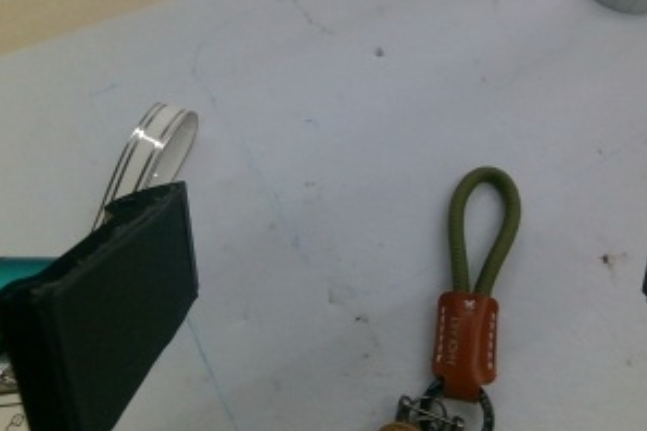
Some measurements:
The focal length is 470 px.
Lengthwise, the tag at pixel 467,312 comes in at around four centimetres.
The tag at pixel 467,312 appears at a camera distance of nineteen centimetres.
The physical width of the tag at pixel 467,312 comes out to two centimetres.
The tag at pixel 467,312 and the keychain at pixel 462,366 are two centimetres apart.
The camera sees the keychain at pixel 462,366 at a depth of eighteen centimetres.
